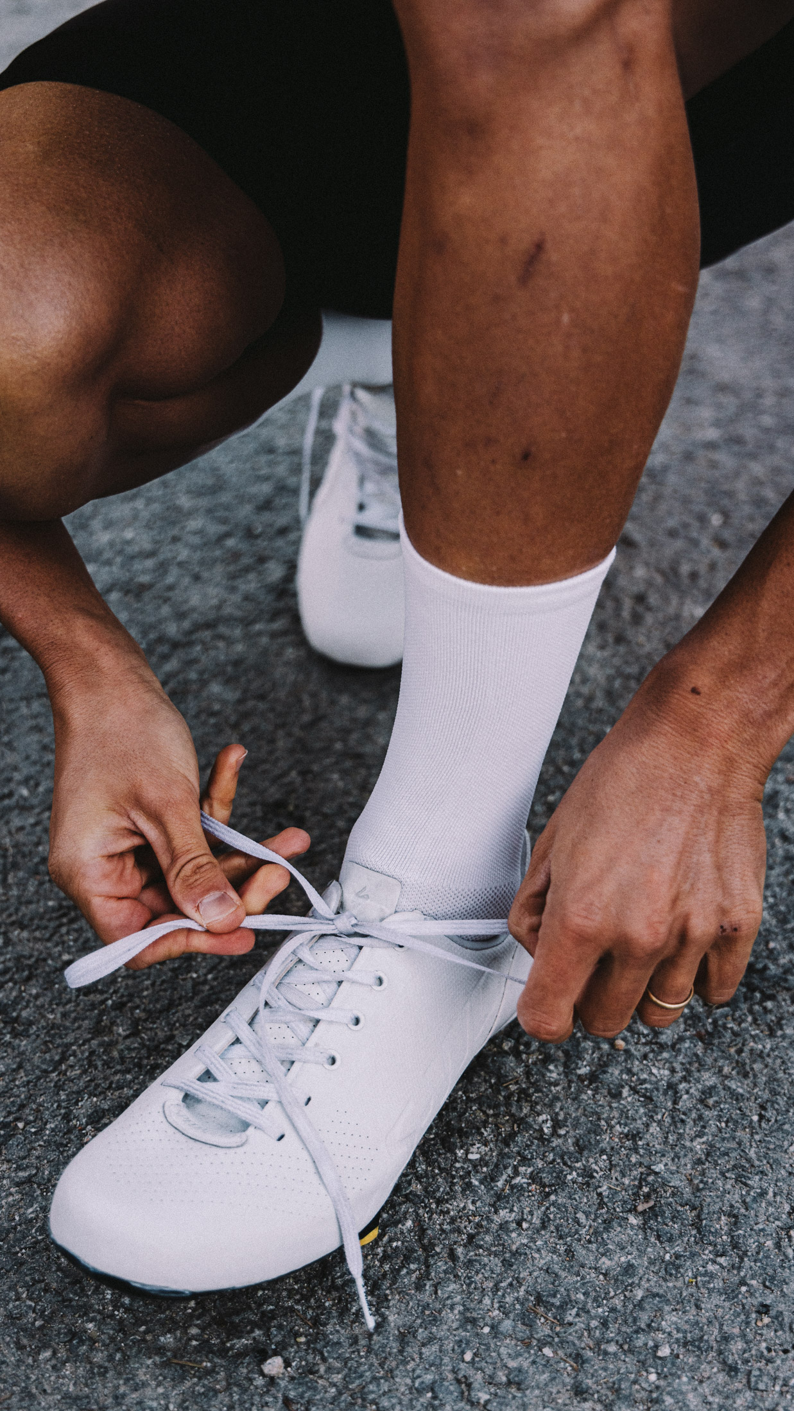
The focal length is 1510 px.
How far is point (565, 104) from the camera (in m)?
0.54
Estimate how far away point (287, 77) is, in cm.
77.7
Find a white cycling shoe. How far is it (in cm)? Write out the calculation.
Position in the image: (287, 1092)
Opposite edges: (109, 1274), (503, 923)
Span in pixels = √((503 - 109)² + (1274 - 923)²) = 528 px
True span ≈ 23.3 cm
Depth = focal length · true span / span in pixels = 1510 · 23.3 / 528 = 66.6 cm
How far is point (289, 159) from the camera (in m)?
0.78
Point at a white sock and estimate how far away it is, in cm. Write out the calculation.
Position in the image: (469, 735)
Opposite edges: (424, 911), (509, 589)
Span in pixels = √((509 - 424)² + (911 - 589)²) = 333 px
True span ≈ 14.8 cm
Depth = focal length · true span / span in pixels = 1510 · 14.8 / 333 = 67.1 cm
